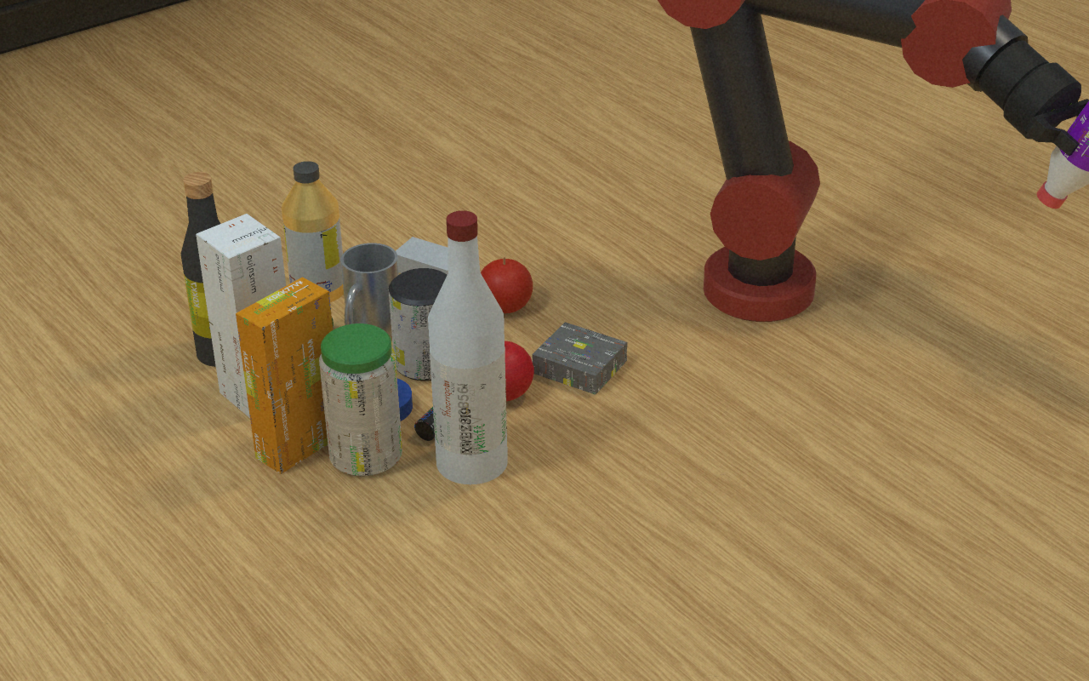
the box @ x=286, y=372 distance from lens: 1.70 m
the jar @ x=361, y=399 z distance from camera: 1.69 m
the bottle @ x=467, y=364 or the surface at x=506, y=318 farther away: The surface at x=506, y=318
